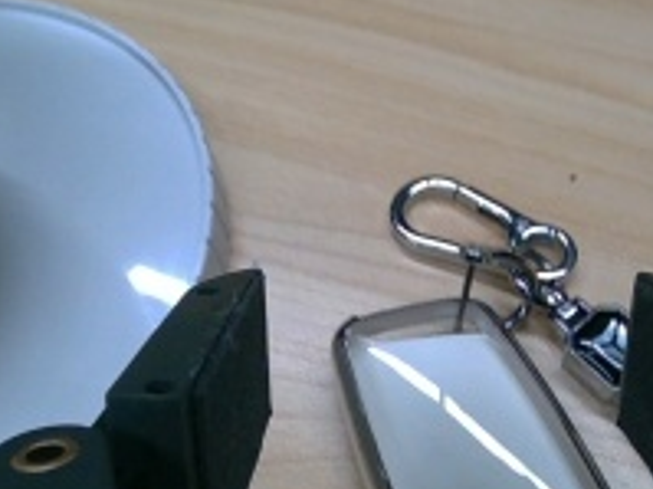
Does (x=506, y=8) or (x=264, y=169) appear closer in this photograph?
(x=264, y=169)

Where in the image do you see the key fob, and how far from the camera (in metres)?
(484,477), 0.124 metres

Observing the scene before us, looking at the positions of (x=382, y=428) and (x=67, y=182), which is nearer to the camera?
(x=382, y=428)

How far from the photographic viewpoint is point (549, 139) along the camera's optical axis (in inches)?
7.34

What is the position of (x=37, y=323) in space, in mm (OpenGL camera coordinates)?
(-60, -17, -155)

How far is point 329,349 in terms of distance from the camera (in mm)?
158

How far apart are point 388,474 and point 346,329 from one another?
0.103ft

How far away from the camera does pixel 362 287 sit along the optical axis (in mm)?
167

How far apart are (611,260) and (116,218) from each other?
0.116 metres

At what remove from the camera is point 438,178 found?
17.9 centimetres

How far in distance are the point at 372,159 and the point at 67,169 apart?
0.074 metres

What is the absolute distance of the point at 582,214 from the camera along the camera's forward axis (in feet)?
0.566

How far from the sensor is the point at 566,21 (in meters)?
0.211

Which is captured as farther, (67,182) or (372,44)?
(372,44)

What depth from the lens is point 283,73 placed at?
0.683ft

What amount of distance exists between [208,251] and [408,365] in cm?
5.2

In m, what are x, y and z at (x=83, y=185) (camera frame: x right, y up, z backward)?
(-0.056, 0.013, -0.175)

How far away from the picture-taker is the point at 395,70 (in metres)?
0.205
